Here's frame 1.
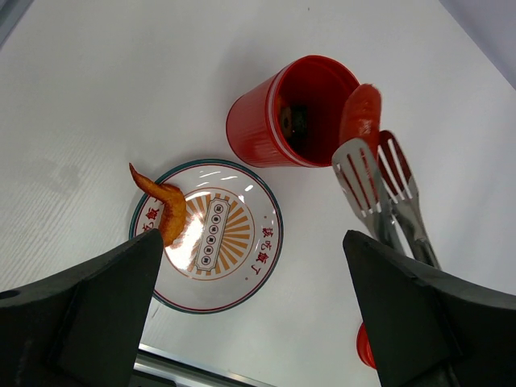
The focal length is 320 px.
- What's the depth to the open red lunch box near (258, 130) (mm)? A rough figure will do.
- Somewhere near 327 millimeters.
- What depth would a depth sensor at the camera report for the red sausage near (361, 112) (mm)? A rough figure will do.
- It's roughly 222 millimeters from the lens.
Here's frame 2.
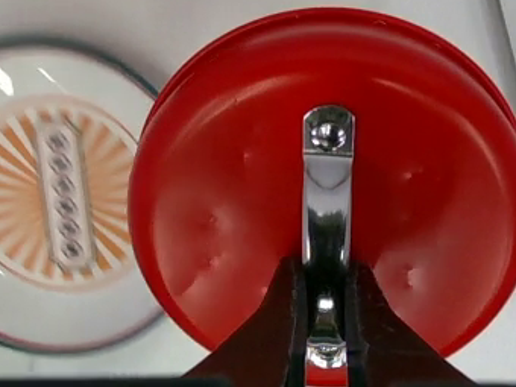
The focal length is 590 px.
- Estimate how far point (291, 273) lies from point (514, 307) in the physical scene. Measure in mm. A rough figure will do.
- Straight line: 314 millimeters.
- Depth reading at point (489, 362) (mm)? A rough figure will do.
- About 397 millimeters.
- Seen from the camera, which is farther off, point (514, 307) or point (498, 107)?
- That would be point (514, 307).
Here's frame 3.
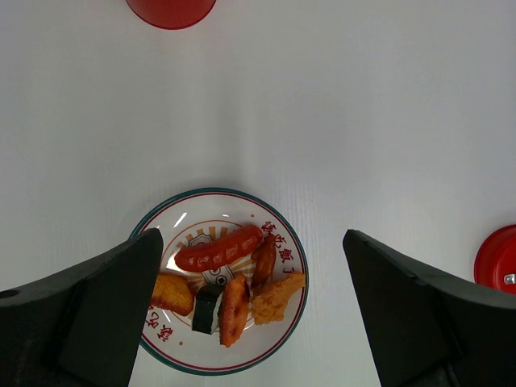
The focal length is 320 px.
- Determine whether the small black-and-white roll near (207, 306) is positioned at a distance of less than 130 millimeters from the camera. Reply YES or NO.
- NO.
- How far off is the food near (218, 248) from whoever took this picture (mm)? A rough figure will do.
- Around 321 millimeters.
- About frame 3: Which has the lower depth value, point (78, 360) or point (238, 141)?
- Looks like point (78, 360).
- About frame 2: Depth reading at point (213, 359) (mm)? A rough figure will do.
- Around 88 millimeters.
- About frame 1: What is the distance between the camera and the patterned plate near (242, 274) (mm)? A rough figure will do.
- I'd estimate 436 millimeters.
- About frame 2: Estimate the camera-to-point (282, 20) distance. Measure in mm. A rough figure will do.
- 134 millimeters, roughly.
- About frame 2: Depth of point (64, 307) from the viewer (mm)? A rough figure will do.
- Somewhere near 414 millimeters.
